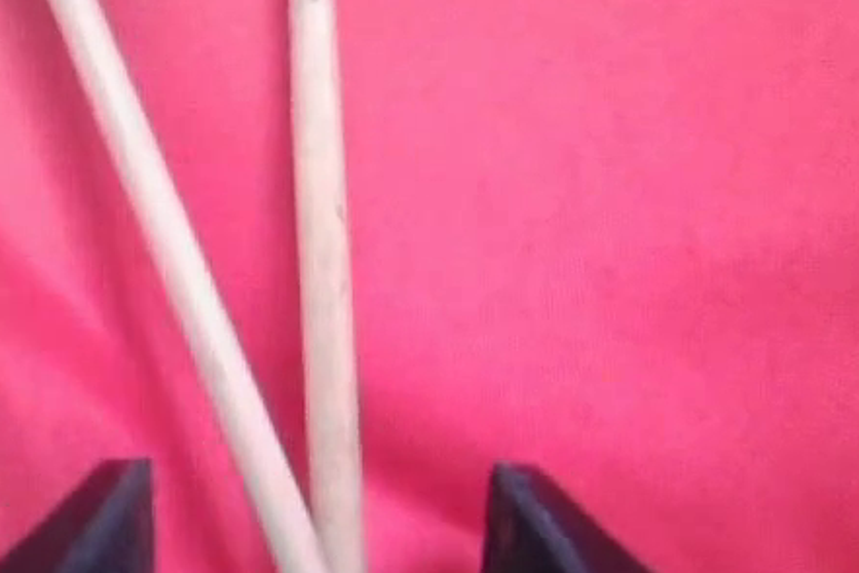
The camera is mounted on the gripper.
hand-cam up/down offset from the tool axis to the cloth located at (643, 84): 5.0 centimetres up
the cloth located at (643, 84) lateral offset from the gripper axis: 4.3 centimetres to the right
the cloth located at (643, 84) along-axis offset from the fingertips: 3.2 centimetres
